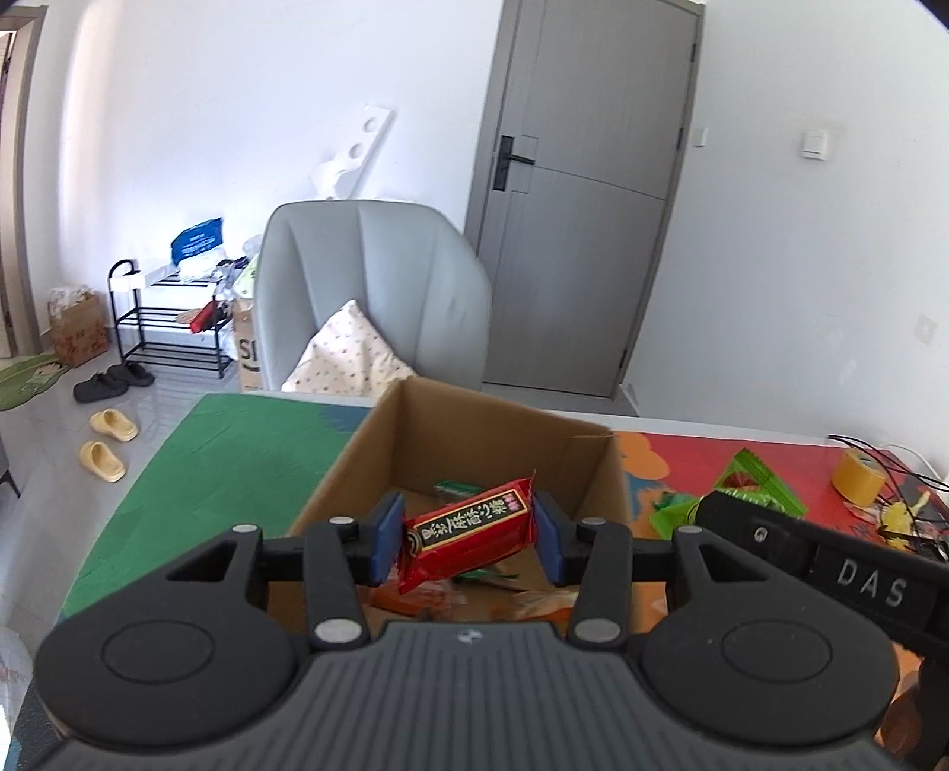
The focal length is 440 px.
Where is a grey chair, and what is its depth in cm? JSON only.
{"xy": [374, 297], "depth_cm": 80.9}
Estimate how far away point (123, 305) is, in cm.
163.8
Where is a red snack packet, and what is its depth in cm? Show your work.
Pixel: (466, 537)
Edges: (454, 503), (478, 568)
Span in pixels = √((478 − 454)² + (568 − 503)²) = 69 px
True span ≈ 2.2 cm
Distance from the camera = focal length × true span / span in pixels = 440 × 2.2 / 69 = 14.0 cm
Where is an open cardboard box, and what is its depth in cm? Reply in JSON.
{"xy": [475, 427], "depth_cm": 29.7}
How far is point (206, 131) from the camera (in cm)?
136.2
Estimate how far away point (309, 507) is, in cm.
18.3
